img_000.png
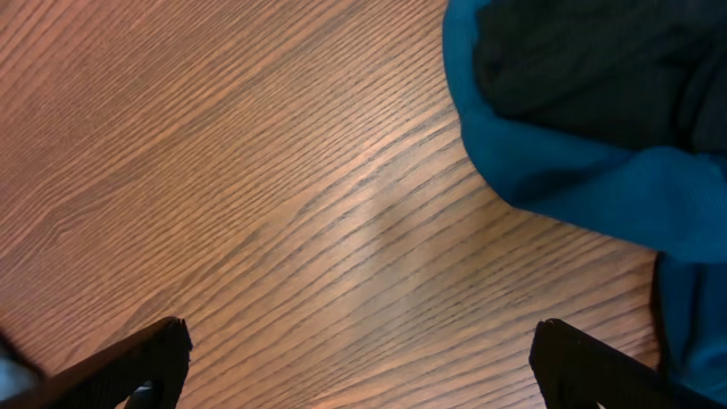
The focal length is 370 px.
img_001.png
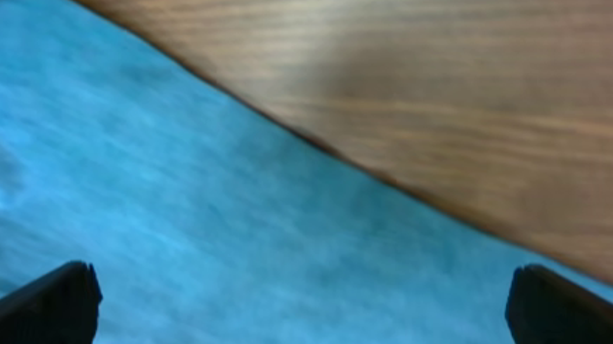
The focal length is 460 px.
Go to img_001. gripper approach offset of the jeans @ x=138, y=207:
18.8 cm.
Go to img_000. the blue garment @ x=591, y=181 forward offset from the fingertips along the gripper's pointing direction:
8.4 cm.
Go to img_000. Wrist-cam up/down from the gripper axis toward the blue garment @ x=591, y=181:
Up.
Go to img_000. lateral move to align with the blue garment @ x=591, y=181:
Right 10.4 cm.
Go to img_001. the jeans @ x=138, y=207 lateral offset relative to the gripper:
Left 11.4 cm.
